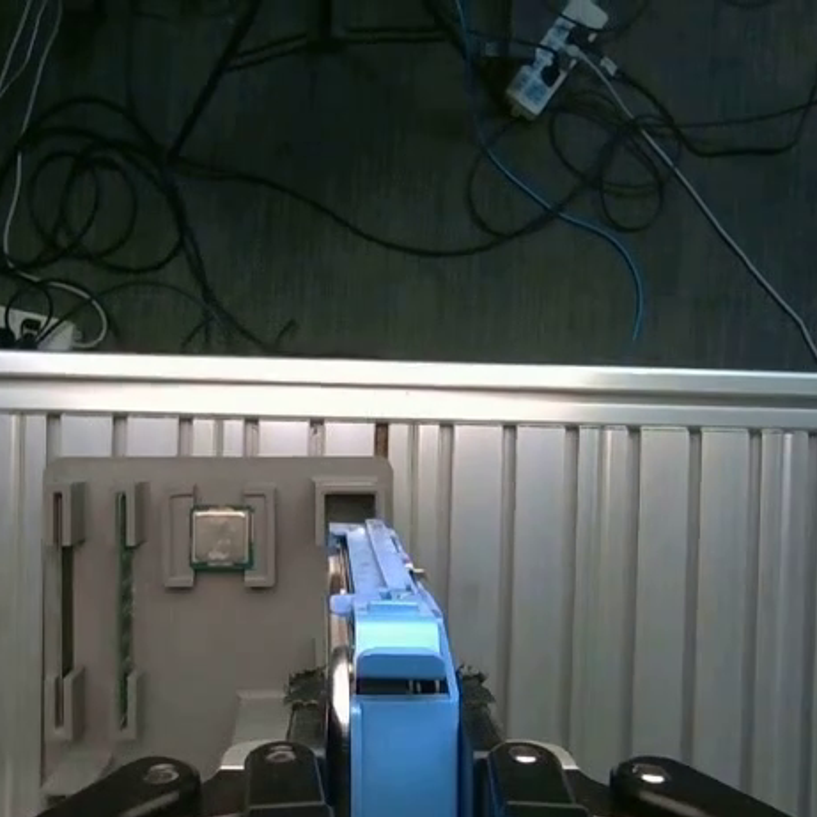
In the real world, how wide is the processor chip in m? Digits only. 0.034
Depth to the ribbed worktop, please. (Unit: m) Digits only. 0.440
Report the point-to-point distance between the grey fixture tray at column 155, row 709 and the disk at column 341, row 697. (Unit: m) Digits only. 0.325
What's the depth to the processor chip in m? Digits only. 0.406
